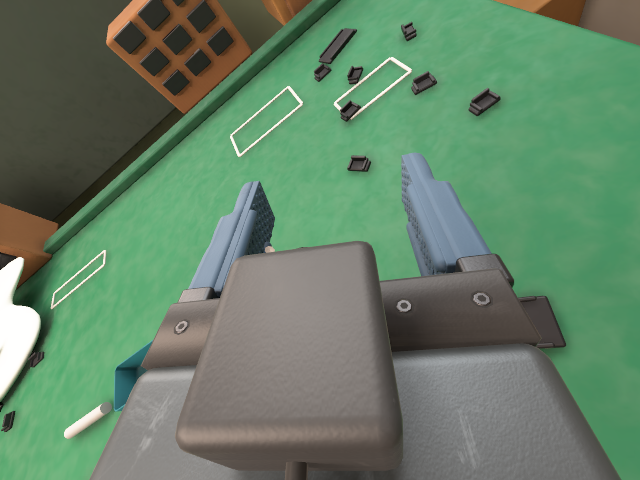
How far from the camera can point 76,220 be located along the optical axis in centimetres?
101.8

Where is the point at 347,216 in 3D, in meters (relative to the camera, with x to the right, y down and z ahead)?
(0.052, -0.045, 0.521)

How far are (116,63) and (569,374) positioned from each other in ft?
4.941

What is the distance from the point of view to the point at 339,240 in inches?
20.00

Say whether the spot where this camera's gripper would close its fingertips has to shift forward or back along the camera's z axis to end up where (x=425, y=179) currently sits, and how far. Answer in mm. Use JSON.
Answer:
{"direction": "back", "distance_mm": 36}

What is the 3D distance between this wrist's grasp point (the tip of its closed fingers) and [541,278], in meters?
0.346

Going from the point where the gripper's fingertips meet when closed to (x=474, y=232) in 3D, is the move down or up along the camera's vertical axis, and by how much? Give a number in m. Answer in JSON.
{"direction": "down", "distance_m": 0.026}

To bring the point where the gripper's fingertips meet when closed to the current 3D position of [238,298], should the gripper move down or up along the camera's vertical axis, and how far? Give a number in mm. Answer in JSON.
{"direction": "down", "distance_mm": 40}

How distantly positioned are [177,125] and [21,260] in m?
0.705

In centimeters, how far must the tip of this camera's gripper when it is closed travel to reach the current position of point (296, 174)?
49.3

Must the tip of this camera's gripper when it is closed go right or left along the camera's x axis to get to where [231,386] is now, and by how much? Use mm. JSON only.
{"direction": "left", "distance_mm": 20}

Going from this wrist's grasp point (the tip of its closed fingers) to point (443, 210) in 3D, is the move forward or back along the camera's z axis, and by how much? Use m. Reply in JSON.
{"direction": "back", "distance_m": 0.053}

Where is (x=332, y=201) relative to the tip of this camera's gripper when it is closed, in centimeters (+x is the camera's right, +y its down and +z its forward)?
(1.8, -4.9, 39.6)

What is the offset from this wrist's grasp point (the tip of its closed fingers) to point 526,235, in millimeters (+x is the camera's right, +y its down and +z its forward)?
(276, 23, 220)

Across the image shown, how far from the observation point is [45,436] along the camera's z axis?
670mm

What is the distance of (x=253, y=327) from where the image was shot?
4.6 cm

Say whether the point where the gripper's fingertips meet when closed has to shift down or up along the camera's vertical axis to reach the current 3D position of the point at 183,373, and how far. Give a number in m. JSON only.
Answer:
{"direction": "down", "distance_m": 0.061}

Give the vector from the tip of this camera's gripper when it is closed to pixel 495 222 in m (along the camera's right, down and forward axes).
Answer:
(0.249, 0.003, 0.244)

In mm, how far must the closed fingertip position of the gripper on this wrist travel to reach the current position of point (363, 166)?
401

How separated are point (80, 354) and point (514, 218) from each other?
1042 millimetres
